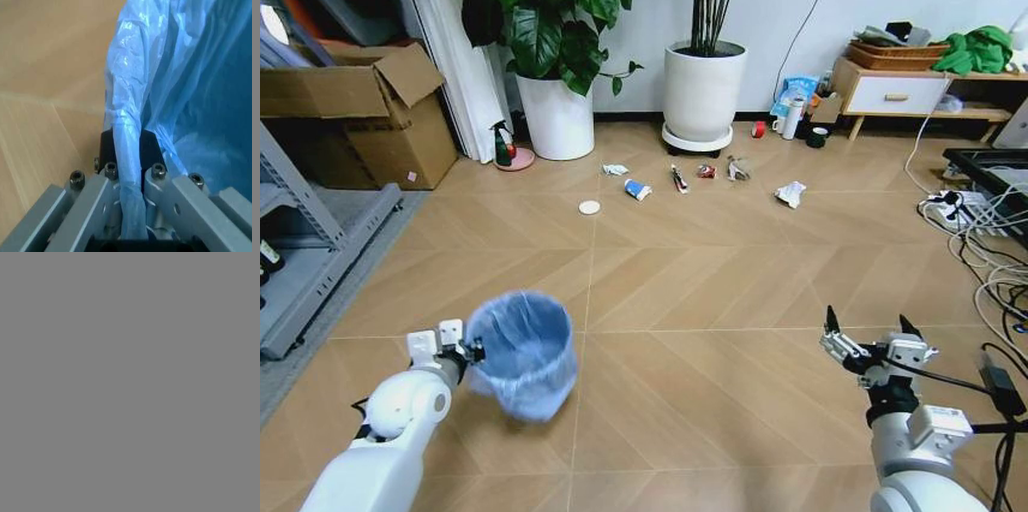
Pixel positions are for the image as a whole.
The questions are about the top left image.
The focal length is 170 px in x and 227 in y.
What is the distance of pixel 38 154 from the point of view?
1.168ft

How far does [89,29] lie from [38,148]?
314mm

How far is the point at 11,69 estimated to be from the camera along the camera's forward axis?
1.402 ft

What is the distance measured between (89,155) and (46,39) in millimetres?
307

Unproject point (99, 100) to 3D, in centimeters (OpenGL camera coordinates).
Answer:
(-6.9, 4.8, -42.1)

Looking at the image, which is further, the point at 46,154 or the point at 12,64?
the point at 12,64

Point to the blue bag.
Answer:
(128,152)

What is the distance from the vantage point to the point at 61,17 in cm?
51.7

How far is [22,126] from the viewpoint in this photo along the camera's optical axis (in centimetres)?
37.4

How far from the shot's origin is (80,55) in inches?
18.49

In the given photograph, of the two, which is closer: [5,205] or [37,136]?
[5,205]

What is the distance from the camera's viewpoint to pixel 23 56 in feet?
1.47

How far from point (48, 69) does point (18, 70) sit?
0.263 ft

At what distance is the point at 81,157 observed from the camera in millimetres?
365

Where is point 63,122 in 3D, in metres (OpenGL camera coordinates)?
(-0.149, 0.006, -0.391)

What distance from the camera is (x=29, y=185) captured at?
0.33 meters

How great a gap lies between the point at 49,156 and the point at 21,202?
0.283 ft
